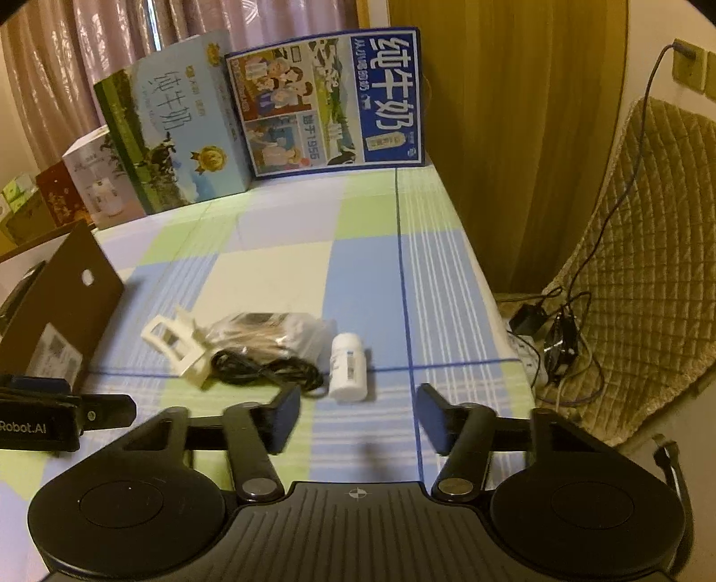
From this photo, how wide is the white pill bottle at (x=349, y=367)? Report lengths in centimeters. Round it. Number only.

3

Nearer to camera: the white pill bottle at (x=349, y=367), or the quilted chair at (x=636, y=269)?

white pill bottle

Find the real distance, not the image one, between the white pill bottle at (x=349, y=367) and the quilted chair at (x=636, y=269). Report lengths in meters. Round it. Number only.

0.59

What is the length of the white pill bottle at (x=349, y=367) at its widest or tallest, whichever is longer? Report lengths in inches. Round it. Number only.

2

